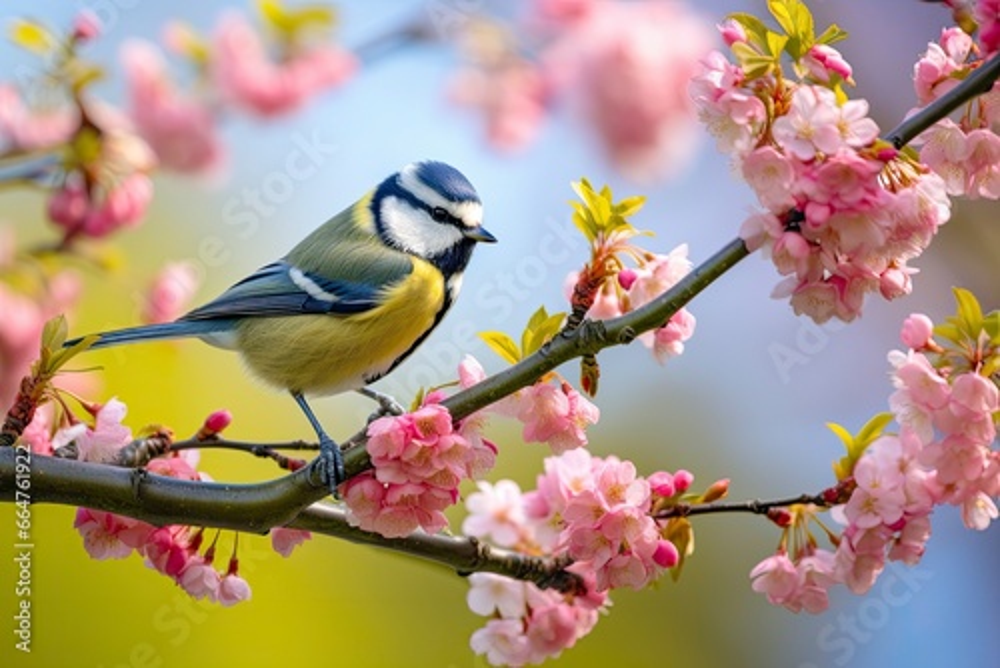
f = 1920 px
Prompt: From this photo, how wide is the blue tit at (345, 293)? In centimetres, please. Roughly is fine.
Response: 4 centimetres.

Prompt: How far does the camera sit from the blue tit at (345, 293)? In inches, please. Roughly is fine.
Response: 21 inches.

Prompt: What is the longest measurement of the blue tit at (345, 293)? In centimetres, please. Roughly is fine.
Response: 12 centimetres.

